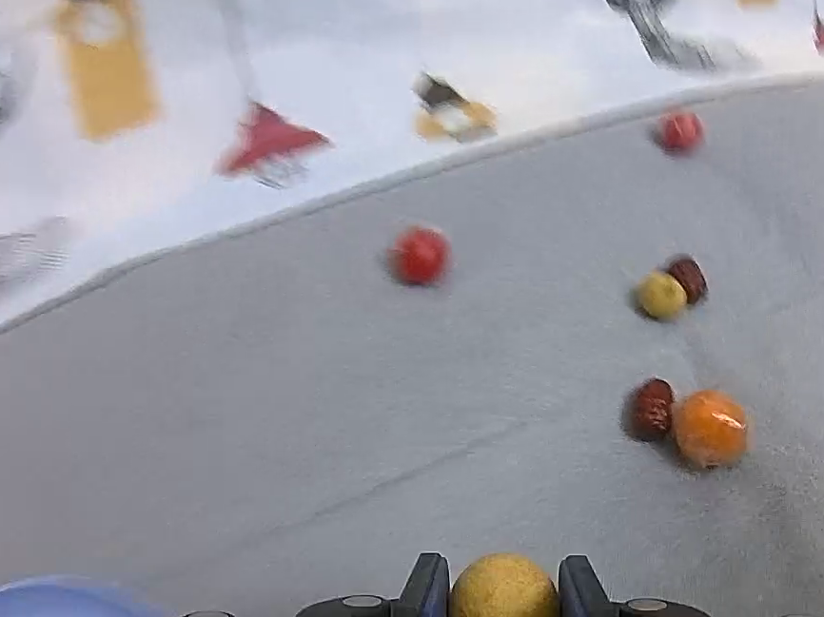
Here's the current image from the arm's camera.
1. What's the actual width across the small orange @ (710,424), in inches? Number only.
1.4
2. Depth of the small yellow-brown fruit @ (504,605) from the viewer, in inches? Number only.
4.9
